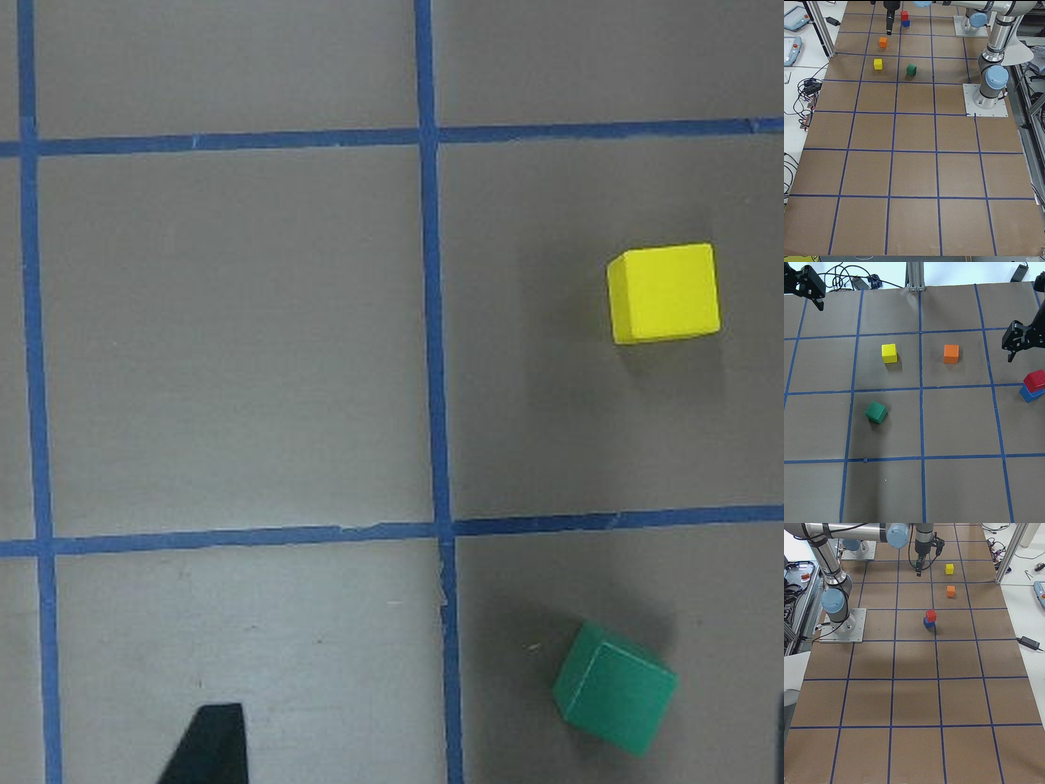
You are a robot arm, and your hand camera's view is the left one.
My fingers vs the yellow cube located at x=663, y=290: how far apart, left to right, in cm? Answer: 10.9 cm right.
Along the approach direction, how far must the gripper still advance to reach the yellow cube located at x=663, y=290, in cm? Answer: ~33.4 cm.
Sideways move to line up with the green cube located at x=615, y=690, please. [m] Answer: 0.083 m right.
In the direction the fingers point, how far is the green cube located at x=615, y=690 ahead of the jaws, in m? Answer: ~0.307 m.
